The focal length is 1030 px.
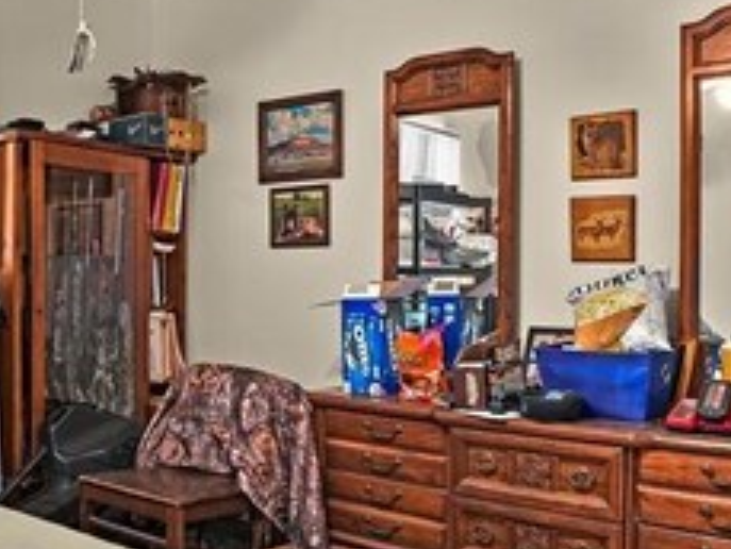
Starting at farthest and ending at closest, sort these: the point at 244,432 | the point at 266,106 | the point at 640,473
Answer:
the point at 266,106, the point at 244,432, the point at 640,473

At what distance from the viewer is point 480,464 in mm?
3191

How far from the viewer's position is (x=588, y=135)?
3.49 metres

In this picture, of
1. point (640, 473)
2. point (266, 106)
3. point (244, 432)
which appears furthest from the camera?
point (266, 106)

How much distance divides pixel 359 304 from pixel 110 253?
3.60 feet

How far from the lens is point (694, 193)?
3263mm

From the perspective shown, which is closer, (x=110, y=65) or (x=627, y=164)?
(x=627, y=164)

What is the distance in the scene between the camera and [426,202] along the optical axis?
3802mm

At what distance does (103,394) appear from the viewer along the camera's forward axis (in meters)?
3.98

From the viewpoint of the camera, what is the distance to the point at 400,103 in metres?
3.85

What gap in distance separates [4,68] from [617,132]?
230 centimetres

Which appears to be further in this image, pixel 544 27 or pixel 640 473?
pixel 544 27

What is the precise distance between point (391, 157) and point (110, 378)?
140 centimetres

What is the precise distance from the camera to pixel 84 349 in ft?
12.9

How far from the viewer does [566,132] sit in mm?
3546

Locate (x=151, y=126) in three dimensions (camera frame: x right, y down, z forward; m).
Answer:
(-0.89, -0.61, 4.14)

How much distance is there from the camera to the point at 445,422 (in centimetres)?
324

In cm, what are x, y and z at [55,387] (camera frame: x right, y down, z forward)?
(-119, 44, 381)

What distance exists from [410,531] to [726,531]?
37.4 inches

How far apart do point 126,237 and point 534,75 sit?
1.70m

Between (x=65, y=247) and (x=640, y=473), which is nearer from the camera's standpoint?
(x=640, y=473)

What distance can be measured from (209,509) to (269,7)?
6.87 ft

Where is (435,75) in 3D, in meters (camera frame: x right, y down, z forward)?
(0.23, -0.72, 3.77)
